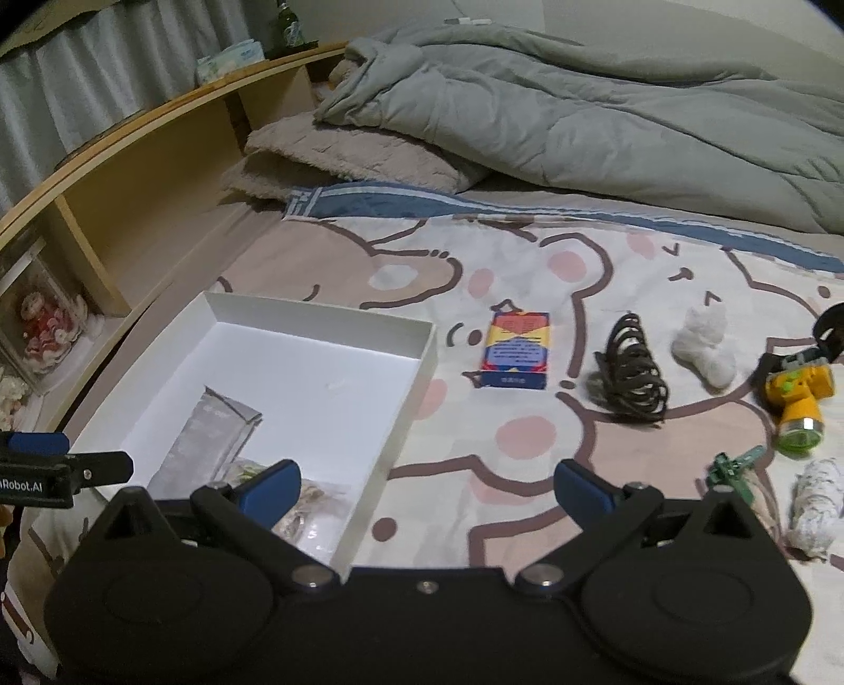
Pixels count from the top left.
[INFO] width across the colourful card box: 2.4 in
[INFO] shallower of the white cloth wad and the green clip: The green clip
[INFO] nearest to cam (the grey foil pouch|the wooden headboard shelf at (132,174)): The grey foil pouch
